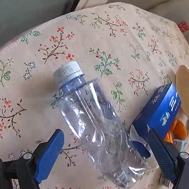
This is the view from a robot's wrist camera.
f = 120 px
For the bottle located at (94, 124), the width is 0.05 meters.
